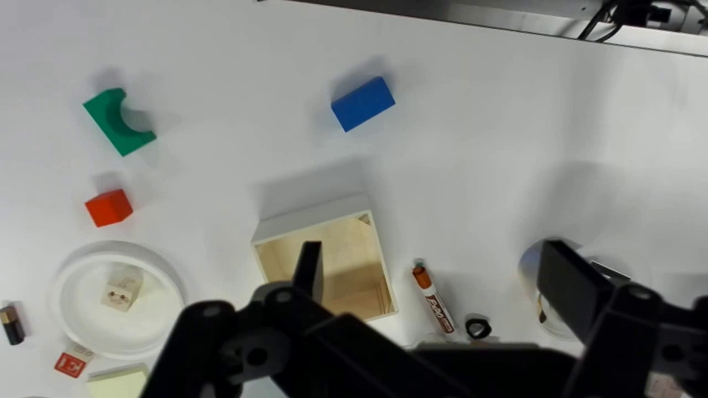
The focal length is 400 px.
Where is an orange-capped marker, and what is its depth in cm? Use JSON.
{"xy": [433, 300], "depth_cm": 52.1}
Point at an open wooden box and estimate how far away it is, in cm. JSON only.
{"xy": [310, 220], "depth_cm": 46.5}
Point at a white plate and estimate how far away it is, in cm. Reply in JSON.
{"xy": [69, 299], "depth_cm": 50.4}
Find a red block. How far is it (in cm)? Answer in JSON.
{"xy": [109, 208], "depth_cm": 43.5}
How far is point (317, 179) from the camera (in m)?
0.470
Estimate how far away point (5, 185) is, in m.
0.449
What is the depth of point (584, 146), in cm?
47.0
